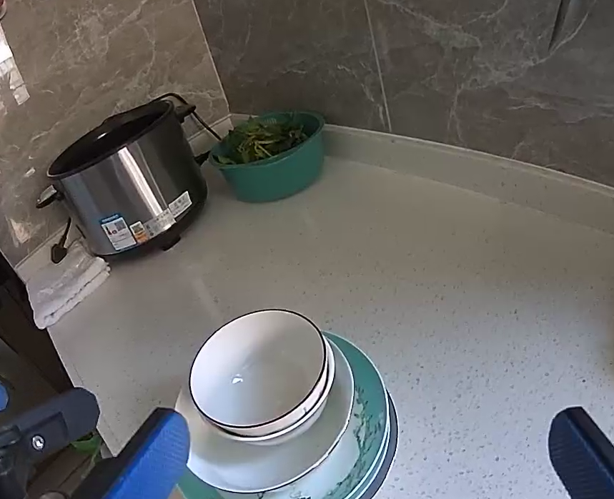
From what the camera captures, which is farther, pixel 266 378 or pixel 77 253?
pixel 77 253

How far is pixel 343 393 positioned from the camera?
0.307 metres

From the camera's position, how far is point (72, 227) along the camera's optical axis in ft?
2.540

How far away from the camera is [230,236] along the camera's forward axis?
26.37 inches

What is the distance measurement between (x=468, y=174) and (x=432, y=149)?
0.064 metres

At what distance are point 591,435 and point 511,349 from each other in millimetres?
329

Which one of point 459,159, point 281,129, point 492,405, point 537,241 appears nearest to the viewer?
point 492,405

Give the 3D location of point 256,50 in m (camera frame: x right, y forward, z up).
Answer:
(-0.105, 0.768, 0.377)

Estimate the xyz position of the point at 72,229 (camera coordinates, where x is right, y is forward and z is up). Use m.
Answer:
(-0.465, 0.776, 0.048)

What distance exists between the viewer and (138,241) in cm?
65.3

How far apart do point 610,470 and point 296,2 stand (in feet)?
2.349

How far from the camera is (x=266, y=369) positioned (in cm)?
34.8

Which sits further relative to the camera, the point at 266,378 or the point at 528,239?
the point at 528,239

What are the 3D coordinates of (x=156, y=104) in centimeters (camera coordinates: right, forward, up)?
(-27.7, 72.8, 26.3)

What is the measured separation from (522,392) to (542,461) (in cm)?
7.1

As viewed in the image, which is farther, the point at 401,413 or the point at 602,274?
the point at 602,274

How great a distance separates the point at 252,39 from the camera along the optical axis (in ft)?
2.481

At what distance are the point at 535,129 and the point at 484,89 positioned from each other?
8.1 cm

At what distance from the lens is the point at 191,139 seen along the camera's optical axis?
0.924 meters

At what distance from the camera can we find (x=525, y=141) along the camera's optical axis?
19.29 inches

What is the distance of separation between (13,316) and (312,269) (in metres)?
0.975

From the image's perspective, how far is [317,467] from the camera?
0.278 metres

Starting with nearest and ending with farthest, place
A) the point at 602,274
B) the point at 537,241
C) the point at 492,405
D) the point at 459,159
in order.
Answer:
the point at 492,405 < the point at 602,274 < the point at 537,241 < the point at 459,159
